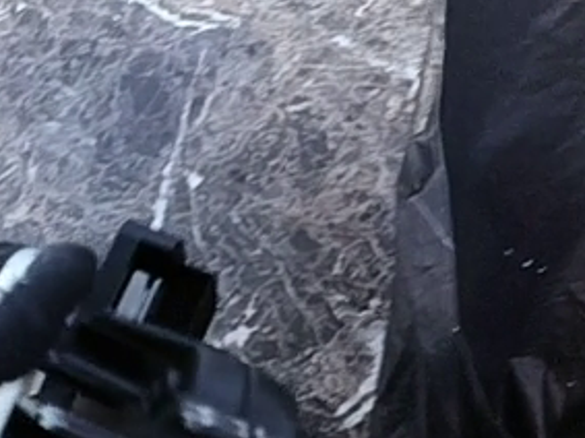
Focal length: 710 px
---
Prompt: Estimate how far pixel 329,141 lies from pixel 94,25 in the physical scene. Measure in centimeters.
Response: Approximately 17.9 centimetres

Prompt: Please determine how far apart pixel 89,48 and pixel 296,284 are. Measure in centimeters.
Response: Approximately 20.3 centimetres

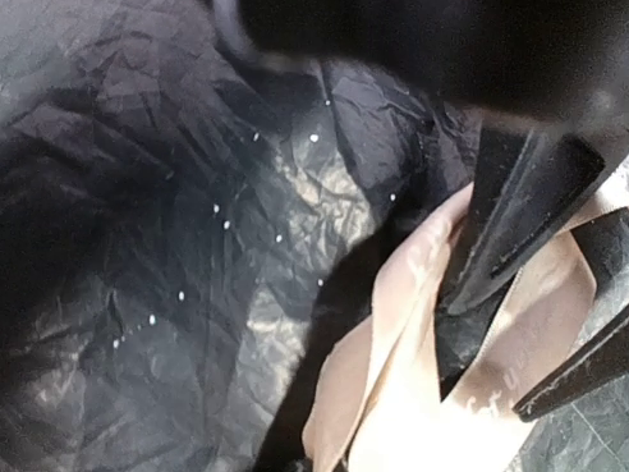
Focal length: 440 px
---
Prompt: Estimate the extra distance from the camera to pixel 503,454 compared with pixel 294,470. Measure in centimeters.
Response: Approximately 3.0 centimetres

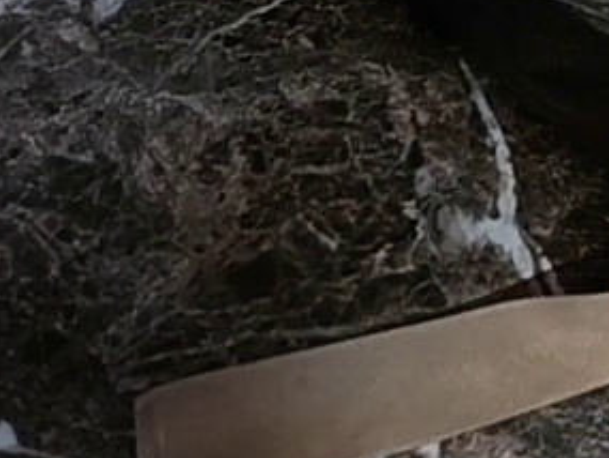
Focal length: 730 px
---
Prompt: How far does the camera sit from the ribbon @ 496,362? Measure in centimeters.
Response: Approximately 16.0 centimetres

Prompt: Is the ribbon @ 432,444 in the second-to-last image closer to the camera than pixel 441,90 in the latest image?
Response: Yes

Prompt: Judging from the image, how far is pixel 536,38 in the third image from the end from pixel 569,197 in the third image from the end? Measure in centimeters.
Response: Approximately 4.3 centimetres

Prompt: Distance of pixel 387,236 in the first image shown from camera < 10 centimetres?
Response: No

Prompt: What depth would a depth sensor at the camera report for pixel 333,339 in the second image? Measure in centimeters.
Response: Approximately 10.6 centimetres

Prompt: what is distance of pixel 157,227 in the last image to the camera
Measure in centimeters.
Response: Approximately 15.4 centimetres

